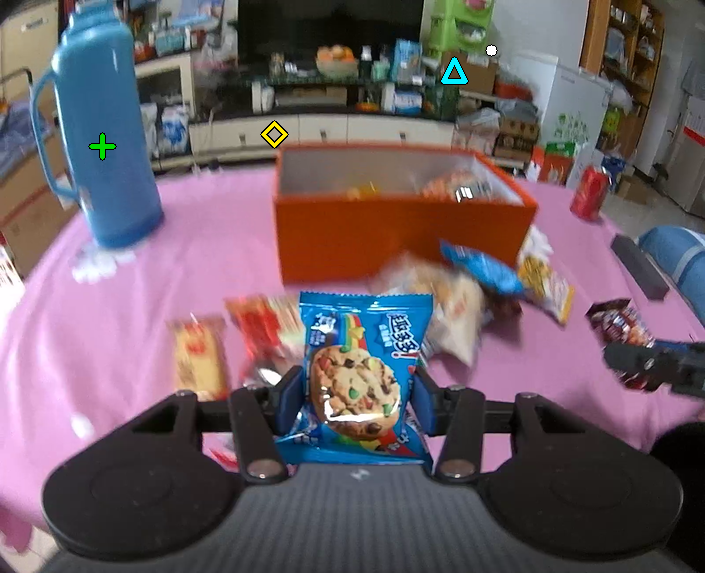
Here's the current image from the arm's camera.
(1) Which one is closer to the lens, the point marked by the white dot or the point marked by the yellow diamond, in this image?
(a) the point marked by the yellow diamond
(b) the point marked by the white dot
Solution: (a)
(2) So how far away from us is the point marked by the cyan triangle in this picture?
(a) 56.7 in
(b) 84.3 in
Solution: (a)
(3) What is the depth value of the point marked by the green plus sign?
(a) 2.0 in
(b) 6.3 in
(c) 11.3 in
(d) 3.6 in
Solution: (c)
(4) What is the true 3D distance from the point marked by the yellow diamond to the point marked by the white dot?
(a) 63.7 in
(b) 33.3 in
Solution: (a)
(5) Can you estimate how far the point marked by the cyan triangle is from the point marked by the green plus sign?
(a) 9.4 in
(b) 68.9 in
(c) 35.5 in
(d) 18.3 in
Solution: (b)
